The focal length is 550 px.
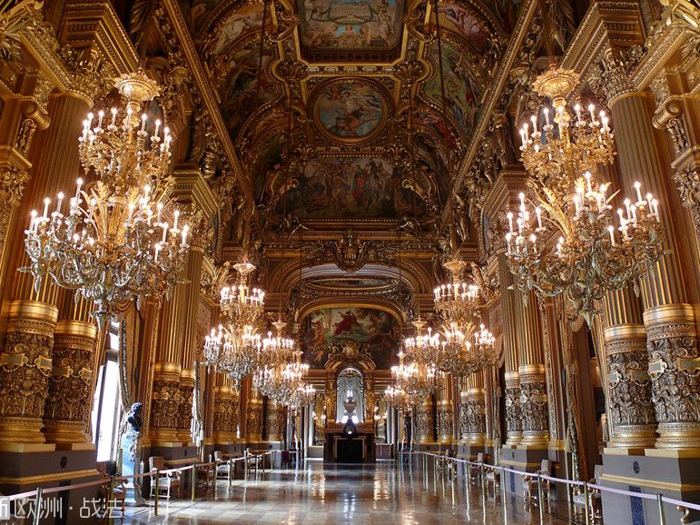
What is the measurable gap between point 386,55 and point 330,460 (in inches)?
949

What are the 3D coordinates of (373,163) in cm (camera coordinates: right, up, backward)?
(93, 393, -2188)

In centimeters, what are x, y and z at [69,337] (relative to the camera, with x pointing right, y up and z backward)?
(-369, -99, -723)

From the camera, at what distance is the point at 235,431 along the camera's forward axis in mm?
19130

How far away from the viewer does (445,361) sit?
10.7 metres

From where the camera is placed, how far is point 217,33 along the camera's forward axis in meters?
13.0

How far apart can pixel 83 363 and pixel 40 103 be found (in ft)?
11.3

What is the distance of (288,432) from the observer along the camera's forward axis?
3103cm

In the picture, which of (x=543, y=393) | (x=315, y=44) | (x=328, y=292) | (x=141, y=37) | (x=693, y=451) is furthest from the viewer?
(x=328, y=292)

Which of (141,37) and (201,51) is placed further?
(201,51)

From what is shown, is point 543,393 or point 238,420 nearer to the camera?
point 543,393

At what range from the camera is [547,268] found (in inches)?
218

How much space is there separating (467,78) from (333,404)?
2459 centimetres

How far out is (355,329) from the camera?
35.5 metres

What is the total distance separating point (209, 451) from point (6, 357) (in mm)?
10738

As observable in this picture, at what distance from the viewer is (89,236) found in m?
5.48

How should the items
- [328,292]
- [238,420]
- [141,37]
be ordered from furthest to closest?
[328,292] → [238,420] → [141,37]

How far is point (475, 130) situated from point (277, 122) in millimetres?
6903

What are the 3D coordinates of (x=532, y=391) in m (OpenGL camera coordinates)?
(3.83, -2.72, -11.63)

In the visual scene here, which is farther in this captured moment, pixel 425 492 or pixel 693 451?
pixel 425 492

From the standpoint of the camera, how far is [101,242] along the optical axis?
5468mm

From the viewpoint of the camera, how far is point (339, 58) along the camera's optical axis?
1604 cm

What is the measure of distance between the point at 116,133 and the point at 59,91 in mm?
1919
